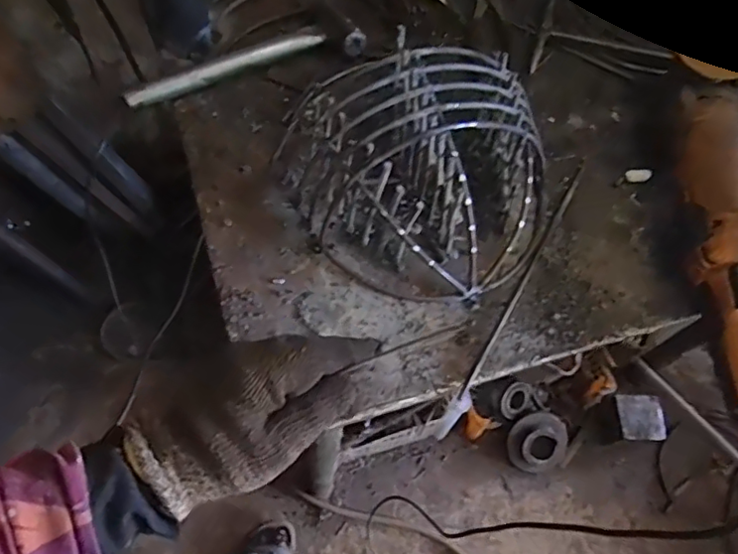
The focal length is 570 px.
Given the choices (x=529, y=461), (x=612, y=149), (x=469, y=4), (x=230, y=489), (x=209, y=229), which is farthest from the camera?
(x=529, y=461)

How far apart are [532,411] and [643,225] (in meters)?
0.822

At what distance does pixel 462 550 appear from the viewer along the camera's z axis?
122.9cm

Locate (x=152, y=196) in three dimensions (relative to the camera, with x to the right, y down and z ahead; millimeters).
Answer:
(-536, -200, 1404)

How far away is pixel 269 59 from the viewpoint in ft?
1.902

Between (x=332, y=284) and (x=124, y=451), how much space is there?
0.211 m

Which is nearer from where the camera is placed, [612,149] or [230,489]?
[230,489]

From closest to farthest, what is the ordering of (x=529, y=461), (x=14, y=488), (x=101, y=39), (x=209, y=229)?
1. (x=14, y=488)
2. (x=209, y=229)
3. (x=101, y=39)
4. (x=529, y=461)

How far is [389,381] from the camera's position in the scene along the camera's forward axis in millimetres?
445

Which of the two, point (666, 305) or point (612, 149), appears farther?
point (612, 149)

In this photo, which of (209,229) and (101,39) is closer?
(209,229)

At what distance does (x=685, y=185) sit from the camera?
49.7 cm

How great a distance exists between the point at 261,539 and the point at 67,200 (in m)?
0.821

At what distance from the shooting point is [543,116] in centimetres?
59.2

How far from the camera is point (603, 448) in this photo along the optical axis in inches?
51.63

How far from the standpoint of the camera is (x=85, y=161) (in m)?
1.168

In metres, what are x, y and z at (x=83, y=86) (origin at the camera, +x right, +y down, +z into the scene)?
(-0.598, -0.398, 1.189)

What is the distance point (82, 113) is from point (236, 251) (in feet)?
3.085

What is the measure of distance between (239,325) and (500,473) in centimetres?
99.6

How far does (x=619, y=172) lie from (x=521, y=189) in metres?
0.153

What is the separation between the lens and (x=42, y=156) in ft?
3.628

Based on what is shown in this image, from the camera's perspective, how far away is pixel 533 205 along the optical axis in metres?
0.533

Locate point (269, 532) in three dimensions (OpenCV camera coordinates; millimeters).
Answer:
(-209, 534, 1187)
